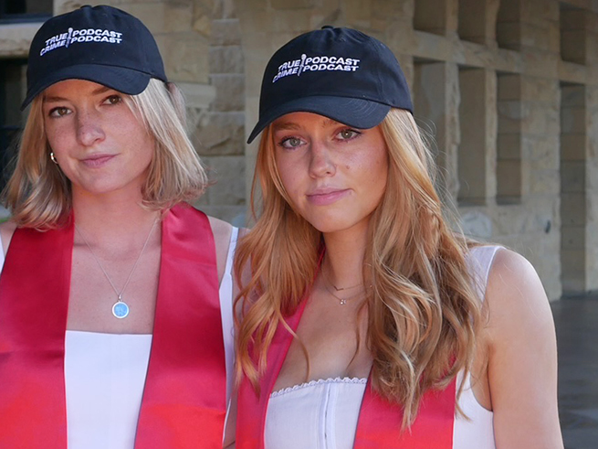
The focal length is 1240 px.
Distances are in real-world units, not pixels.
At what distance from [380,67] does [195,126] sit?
15.7 feet

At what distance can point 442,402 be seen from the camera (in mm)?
1679

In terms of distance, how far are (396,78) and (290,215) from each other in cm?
29

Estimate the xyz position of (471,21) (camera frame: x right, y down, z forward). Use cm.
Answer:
(154, -181, 1119)

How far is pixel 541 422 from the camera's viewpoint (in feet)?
5.44

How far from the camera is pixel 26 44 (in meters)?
9.02

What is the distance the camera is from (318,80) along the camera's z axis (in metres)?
1.72

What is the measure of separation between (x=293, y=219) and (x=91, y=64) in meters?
0.40

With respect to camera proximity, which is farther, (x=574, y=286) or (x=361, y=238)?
(x=574, y=286)

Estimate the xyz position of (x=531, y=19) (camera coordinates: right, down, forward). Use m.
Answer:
(2.27, -2.00, 12.26)

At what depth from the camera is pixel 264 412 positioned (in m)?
1.78

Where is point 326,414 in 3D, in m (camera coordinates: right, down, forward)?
(0.04, 0.26, 1.72)

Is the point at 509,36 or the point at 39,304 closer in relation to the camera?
the point at 39,304

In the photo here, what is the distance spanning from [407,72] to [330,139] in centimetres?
795

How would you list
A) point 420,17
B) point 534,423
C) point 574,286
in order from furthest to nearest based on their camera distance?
1. point 574,286
2. point 420,17
3. point 534,423

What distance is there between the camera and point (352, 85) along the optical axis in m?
1.72

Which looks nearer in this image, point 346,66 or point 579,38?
point 346,66

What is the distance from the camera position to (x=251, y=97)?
26.0 feet

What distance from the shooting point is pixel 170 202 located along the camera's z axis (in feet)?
6.89

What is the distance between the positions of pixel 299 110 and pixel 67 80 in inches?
18.6

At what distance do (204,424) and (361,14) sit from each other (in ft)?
22.7

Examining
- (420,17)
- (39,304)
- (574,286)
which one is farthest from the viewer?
(574,286)

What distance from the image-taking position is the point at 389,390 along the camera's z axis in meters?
1.67
